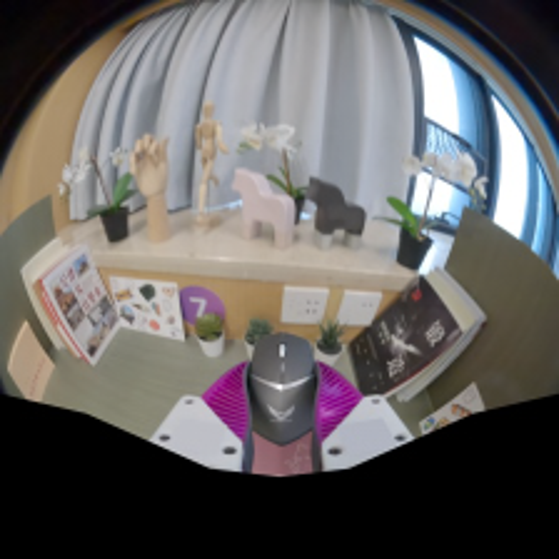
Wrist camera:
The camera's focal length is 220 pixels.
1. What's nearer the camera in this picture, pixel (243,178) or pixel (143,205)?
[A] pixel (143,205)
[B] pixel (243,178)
[B]
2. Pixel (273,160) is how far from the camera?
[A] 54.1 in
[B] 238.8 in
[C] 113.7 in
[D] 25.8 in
[D]
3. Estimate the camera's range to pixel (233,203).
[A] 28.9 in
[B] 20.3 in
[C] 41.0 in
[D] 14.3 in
[A]
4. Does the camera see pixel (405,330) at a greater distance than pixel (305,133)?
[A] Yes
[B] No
[B]
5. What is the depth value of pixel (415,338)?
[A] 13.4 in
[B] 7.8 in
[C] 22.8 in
[A]
